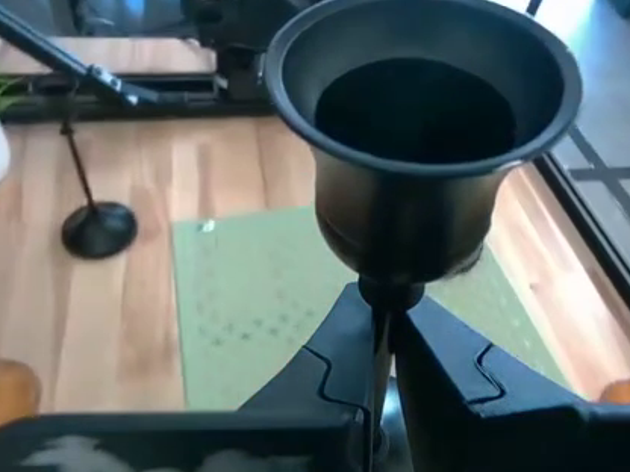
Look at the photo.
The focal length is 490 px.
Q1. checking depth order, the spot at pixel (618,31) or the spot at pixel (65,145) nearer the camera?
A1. the spot at pixel (65,145)

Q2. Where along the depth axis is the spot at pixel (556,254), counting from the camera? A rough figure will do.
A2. 53 centimeters

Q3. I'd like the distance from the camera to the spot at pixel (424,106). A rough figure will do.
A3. 9 centimeters

